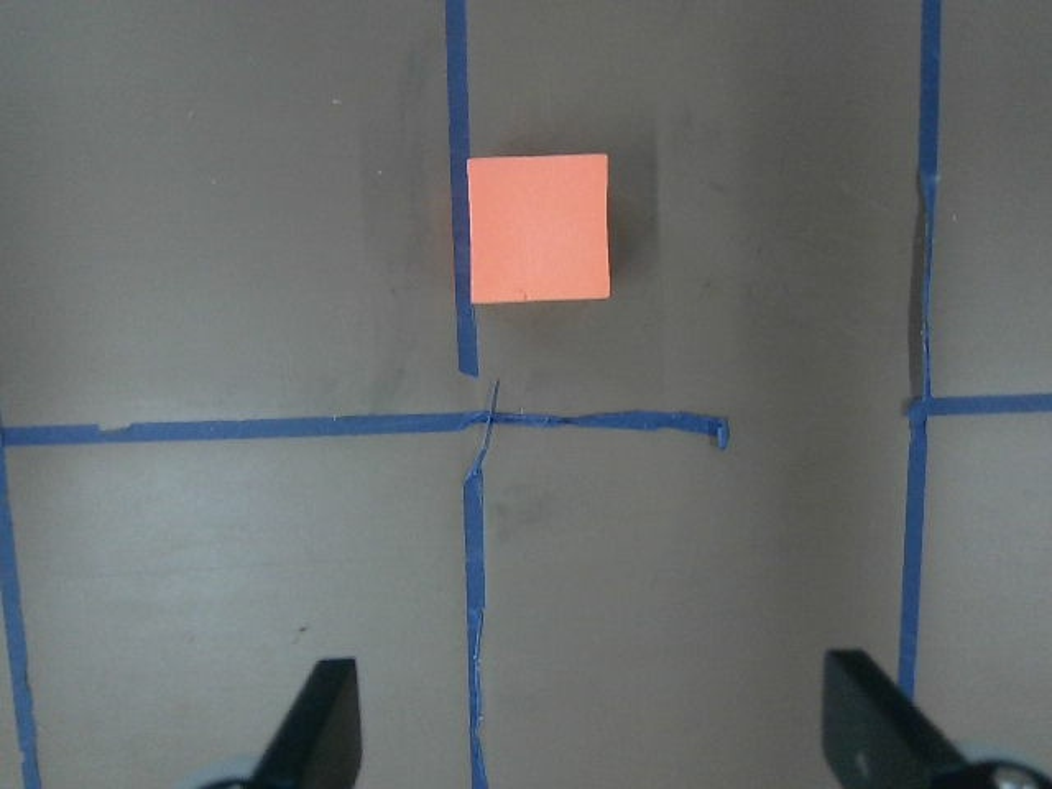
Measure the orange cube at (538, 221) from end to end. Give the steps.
True span ≈ 6.0 cm
Edges: (537, 157), (540, 300)
Span in pixels = sqrt((540 - 537)^2 + (300 - 157)^2) = 143 px
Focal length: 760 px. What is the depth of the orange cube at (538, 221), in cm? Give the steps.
Distance from the camera = focal length * true span / span in pixels = 760 * 6.0 / 143 = 31.9 cm
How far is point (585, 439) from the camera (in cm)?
40.1
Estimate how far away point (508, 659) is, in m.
0.42
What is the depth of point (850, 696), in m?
0.13
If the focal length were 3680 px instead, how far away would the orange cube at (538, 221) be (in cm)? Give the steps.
Distance from the camera = focal length * true span / span in pixels = 3680 * 6.0 / 143 = 154.4 cm
